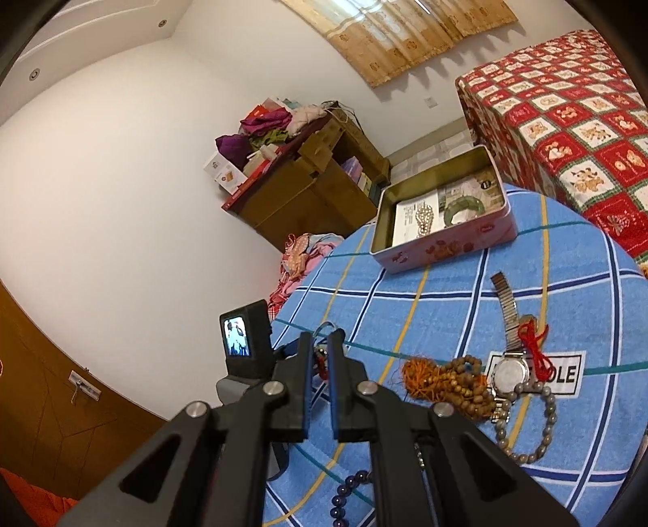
Say the depth of the spot at pixel (415, 75). Answer in a sentence. It's 133.8 cm away.
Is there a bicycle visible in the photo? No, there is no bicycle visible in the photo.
So how far away from us is the wristwatch located at (508, 371) in this picture? Answer in a sentence. The wristwatch located at (508, 371) sits about 14.9 cm away.
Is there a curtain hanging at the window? Yes, a curtain hangs at the window.
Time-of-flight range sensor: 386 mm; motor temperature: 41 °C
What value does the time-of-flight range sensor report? The time-of-flight range sensor reports 386 mm.
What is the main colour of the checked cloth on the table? Blue
